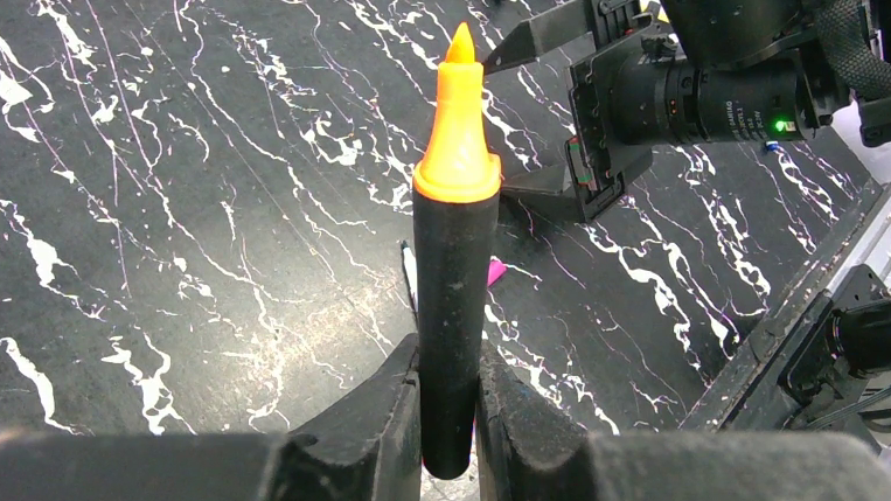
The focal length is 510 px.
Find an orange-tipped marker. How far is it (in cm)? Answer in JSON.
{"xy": [457, 172], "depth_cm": 8.6}
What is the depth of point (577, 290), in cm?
39.7
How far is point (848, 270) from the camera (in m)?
0.52
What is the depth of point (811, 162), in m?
0.56
